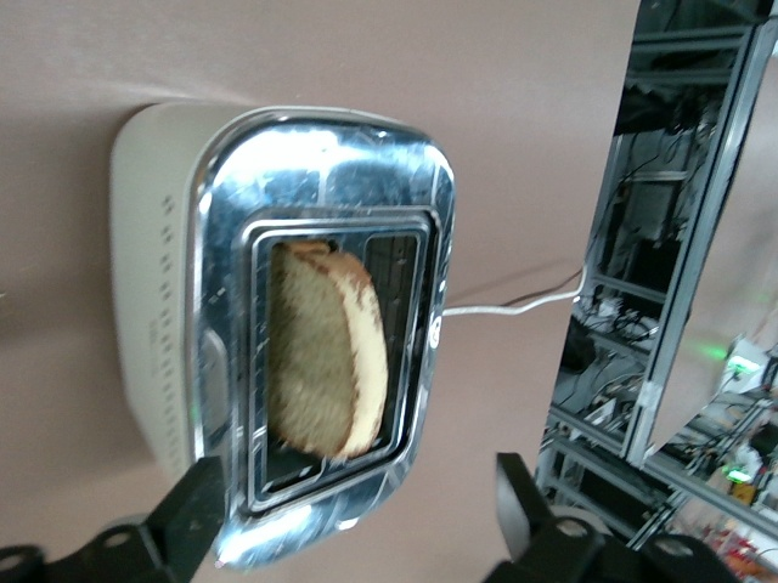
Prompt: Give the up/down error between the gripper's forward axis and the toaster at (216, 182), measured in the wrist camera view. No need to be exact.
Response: Looks like 4 in up.

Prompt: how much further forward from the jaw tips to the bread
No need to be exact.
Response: The bread: 2 in.

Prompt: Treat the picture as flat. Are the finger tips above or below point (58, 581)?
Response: The finger tips appear above point (58, 581) in the picture.

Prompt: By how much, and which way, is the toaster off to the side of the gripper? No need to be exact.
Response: It's 2 in left.

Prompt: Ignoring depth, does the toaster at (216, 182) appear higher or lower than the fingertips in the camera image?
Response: In the camera image, the toaster at (216, 182) appears higher than the fingertips.

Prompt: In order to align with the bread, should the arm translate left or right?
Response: Left for the bread.

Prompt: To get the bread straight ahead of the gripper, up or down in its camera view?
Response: Up, toward the bread.

